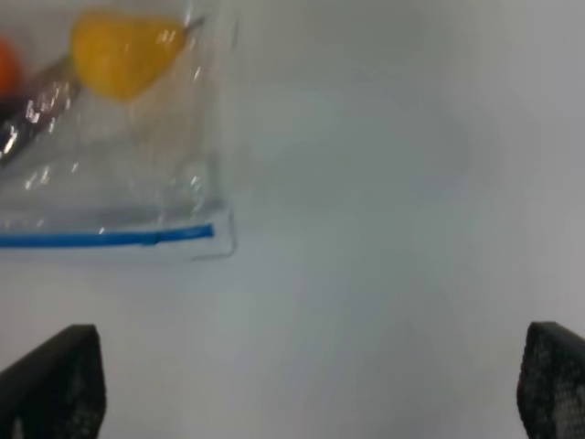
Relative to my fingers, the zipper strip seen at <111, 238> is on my left.
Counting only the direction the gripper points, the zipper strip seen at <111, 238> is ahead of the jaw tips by 11 in.
